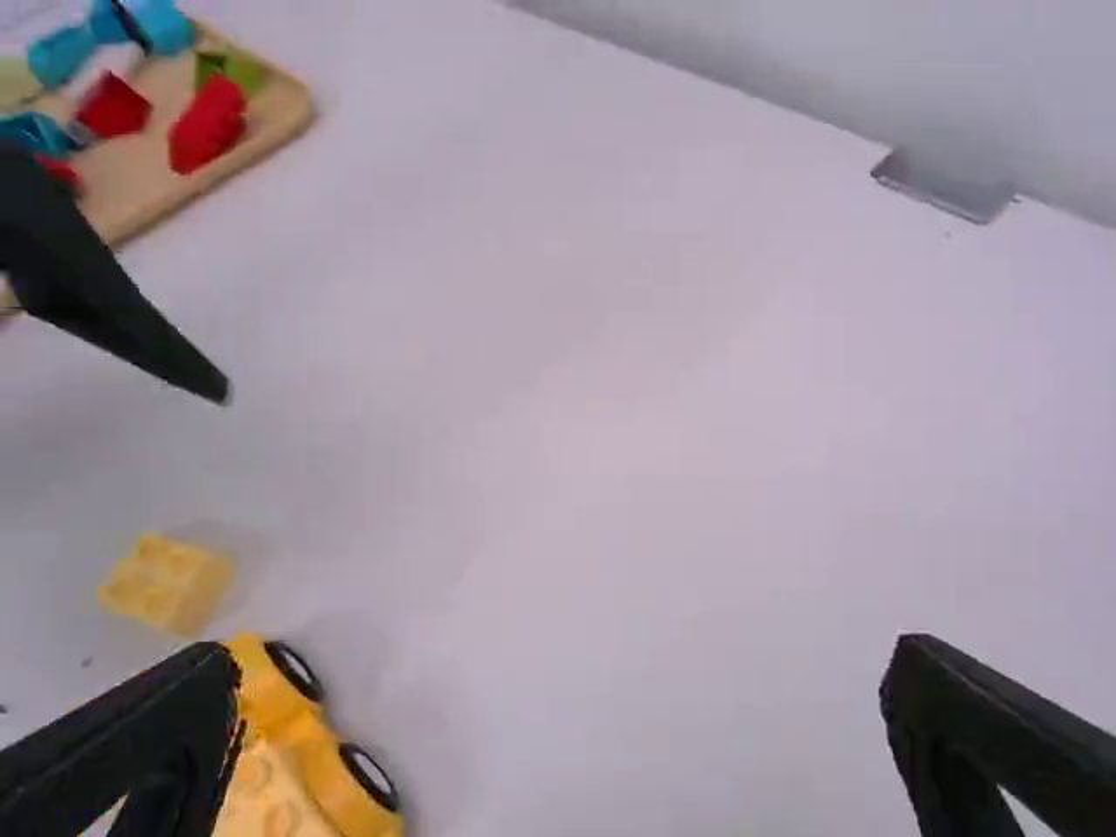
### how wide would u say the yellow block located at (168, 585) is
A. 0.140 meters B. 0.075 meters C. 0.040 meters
C.

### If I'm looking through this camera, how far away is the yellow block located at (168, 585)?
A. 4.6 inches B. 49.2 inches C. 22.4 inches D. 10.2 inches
D.

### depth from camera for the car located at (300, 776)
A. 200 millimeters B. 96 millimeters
A.

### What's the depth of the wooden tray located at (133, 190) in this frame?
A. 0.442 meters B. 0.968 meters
A.

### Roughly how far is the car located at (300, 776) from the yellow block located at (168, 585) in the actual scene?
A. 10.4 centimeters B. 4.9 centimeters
A.

